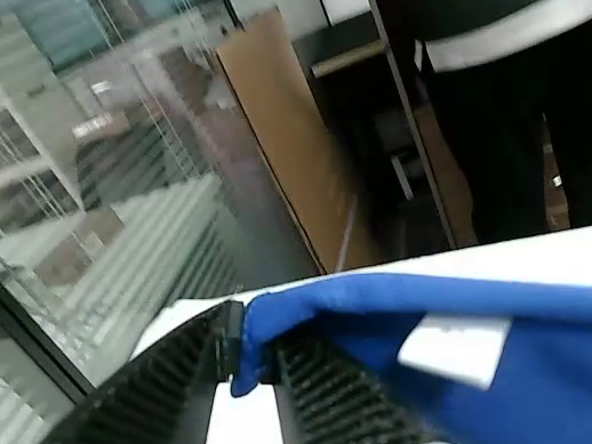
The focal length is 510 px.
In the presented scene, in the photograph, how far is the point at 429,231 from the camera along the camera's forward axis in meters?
2.207

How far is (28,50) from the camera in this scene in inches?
34.59

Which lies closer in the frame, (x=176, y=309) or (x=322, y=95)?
(x=176, y=309)

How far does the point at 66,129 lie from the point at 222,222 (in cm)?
48.1

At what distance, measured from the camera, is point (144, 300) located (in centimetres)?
96.9

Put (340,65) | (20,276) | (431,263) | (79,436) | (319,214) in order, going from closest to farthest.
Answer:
(79,436) → (431,263) → (20,276) → (319,214) → (340,65)

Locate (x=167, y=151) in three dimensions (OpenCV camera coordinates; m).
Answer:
(-0.294, -0.162, 1.172)

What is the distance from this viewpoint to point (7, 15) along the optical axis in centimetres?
85.6

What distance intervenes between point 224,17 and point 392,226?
117.4 cm

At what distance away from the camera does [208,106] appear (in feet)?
4.571

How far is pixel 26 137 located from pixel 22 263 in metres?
0.214

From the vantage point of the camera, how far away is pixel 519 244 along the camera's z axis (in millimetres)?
583

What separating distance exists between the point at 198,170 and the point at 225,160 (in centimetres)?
15.0

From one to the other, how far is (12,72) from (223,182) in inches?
24.10

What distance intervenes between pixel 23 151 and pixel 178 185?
1.315 ft

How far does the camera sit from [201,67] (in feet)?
4.649

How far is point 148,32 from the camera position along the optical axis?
122.6 centimetres

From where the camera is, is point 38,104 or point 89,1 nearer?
point 38,104

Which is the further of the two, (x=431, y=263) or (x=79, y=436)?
(x=431, y=263)

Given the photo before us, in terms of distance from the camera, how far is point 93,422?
84 millimetres

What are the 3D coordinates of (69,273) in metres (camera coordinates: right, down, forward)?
(-0.372, 0.084, 0.832)

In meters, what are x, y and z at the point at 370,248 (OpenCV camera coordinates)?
(0.311, 0.110, 2.163)

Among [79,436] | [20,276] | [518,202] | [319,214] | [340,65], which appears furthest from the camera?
[340,65]
